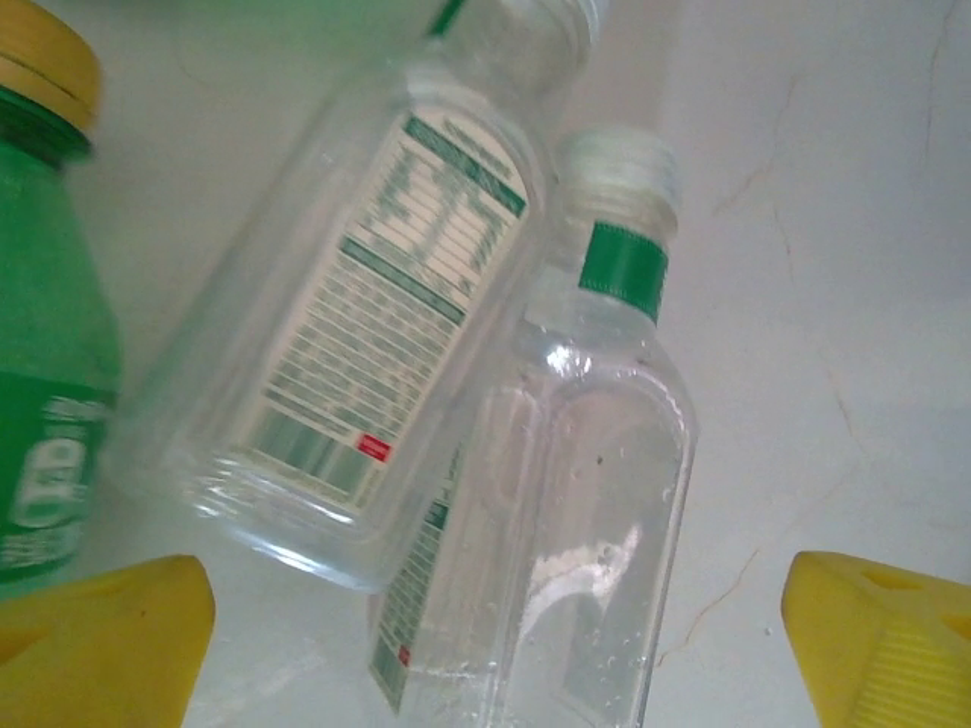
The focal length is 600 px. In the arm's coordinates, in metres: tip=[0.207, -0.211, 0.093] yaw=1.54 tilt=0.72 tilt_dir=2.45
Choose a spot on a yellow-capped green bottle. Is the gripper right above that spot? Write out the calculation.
Yellow-capped green bottle: at (58, 332)
Where the gripper would land: (361, 519)
Error right in the image ≈ -0.063 m
Error up in the image ≈ 0.041 m
Image right, in the arm's axes = (cos(yaw), sin(yaw)) = (cos(1.54), sin(1.54)) = (0.031, 1.000)
Image up, in the arm's axes = (-sin(yaw), cos(yaw)) = (-1.000, 0.031)
Move = error right * image right + error up * image up = -0.063 * (0.031, 1.000) + 0.041 * (-1.000, 0.031) = (-0.043, -0.062) m
New position = tip + move = (0.207, -0.211) + (-0.043, -0.062) = (0.164, -0.273) m
Length of the move = sqrt((-0.043)^2 + (-0.062)^2) = 0.075 m
Lined up (within 0.02 m)? 0.075 >= 0.02, so no
